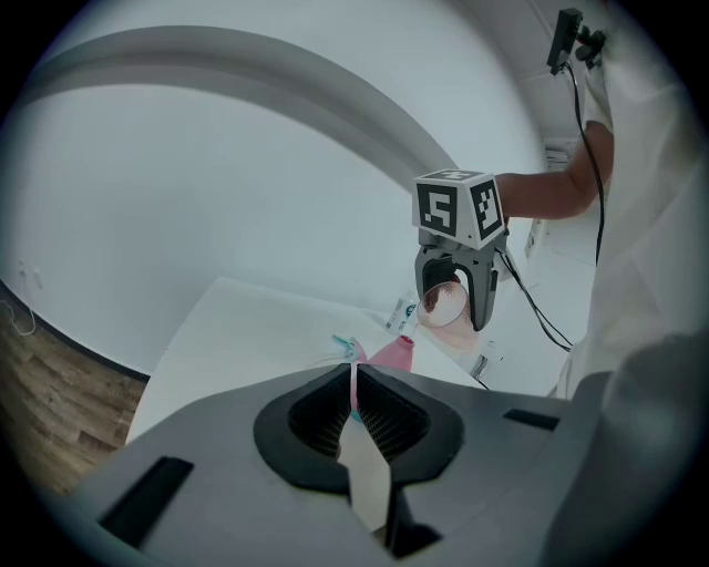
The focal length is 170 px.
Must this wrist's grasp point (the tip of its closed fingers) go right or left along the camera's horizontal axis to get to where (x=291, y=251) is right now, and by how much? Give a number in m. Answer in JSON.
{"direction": "left", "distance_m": 0.229}

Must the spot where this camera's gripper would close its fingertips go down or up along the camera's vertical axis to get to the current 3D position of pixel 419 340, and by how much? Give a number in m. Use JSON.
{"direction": "down", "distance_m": 0.177}

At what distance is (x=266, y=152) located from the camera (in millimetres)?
410

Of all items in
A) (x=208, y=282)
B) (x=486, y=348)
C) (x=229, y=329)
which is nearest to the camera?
(x=229, y=329)

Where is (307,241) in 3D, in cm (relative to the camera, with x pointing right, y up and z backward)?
(-16.9, 14.9, -56.7)

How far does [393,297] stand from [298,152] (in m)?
0.731

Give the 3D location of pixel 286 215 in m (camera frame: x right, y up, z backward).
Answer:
(-0.228, 0.228, -0.508)

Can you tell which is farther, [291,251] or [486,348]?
[486,348]

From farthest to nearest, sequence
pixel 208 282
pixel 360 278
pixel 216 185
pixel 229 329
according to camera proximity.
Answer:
1. pixel 360 278
2. pixel 208 282
3. pixel 216 185
4. pixel 229 329

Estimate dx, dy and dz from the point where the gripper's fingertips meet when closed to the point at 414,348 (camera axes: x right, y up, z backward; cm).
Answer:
(20.3, -17.6, -44.7)

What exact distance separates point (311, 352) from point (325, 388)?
11.04 inches

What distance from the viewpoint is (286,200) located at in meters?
0.492

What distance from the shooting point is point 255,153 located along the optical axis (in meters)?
0.397

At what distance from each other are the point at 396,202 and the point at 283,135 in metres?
0.489

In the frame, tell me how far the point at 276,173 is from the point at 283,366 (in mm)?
546

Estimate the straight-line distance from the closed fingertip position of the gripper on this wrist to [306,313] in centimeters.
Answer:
39.9

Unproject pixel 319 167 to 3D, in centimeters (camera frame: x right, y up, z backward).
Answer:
(-12.1, 39.5, -49.4)

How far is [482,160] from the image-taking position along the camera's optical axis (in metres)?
0.581

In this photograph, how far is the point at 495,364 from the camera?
5.206ft

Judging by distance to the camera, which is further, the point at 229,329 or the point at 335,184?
the point at 335,184

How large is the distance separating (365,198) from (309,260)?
1.033 feet

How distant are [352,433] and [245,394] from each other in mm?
213

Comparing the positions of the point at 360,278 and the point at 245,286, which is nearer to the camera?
the point at 245,286

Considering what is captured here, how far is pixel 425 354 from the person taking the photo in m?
0.534

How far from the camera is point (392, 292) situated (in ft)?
2.668

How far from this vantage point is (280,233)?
52.1cm

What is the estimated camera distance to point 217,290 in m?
0.372
